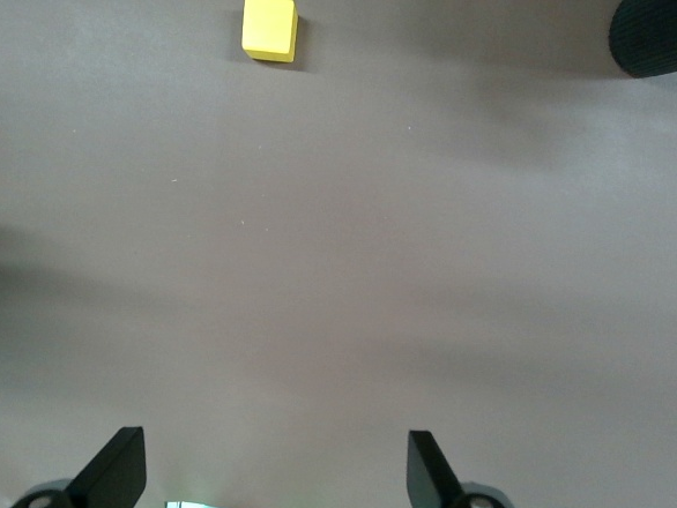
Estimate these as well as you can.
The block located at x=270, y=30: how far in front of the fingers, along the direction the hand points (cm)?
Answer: 31.9
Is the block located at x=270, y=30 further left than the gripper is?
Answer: yes
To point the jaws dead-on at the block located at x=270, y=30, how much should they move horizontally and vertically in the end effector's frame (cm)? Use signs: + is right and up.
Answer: -2.6, 27.6
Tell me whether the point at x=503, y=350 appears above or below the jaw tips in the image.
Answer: above
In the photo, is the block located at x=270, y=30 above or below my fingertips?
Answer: above
